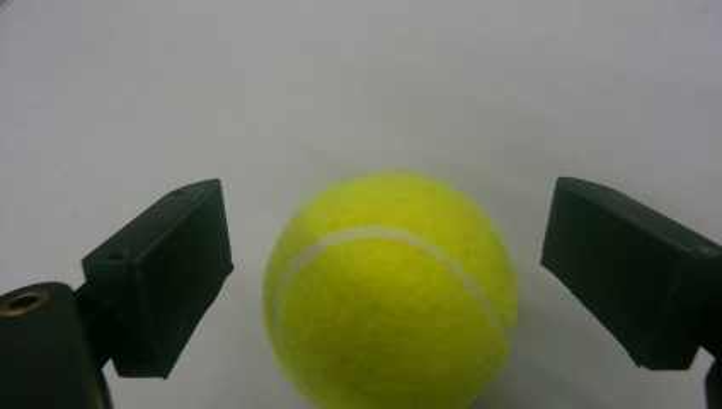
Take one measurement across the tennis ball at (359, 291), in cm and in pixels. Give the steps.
Real size ≈ 6.1 cm
Edges: (264, 291), (516, 291)
Size in pixels = 516 - 264 = 252 px
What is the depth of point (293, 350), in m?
0.08
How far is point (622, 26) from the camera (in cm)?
16.1
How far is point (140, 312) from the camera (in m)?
0.06
